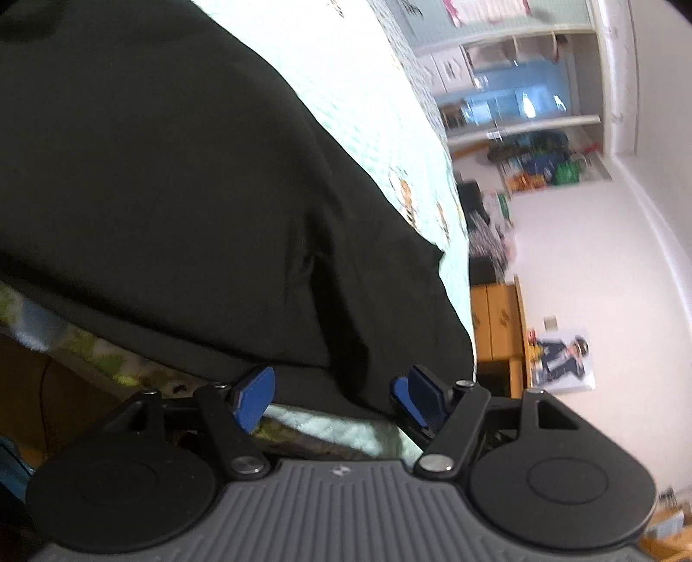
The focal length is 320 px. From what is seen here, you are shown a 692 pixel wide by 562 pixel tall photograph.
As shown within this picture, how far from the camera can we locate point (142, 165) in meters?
0.094

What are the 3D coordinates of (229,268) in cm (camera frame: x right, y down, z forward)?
(-4.8, -1.1, 13.3)

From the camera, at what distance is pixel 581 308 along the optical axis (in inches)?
66.58

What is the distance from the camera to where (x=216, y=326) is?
0.407ft

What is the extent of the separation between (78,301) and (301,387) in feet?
0.391

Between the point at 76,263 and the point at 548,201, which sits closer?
the point at 76,263

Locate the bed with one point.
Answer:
(381, 87)

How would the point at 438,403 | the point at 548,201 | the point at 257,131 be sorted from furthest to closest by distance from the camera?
the point at 548,201 > the point at 257,131 > the point at 438,403

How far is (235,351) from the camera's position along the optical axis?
135 millimetres

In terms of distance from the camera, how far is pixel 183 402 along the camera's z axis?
3.60 inches

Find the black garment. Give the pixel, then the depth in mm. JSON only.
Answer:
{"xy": [195, 195], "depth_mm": 117}

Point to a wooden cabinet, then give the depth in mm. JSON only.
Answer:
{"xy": [498, 324], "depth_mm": 1449}

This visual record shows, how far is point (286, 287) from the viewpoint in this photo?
16.7 cm

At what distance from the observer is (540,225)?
214.9 cm

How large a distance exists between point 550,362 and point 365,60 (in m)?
1.891

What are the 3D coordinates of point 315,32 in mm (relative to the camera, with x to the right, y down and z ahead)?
(-27, -279, 259)

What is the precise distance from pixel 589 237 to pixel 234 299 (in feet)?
8.668

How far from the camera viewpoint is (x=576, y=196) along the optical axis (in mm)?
2091

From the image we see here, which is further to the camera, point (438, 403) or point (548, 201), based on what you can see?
point (548, 201)

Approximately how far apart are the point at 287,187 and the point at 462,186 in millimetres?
1950
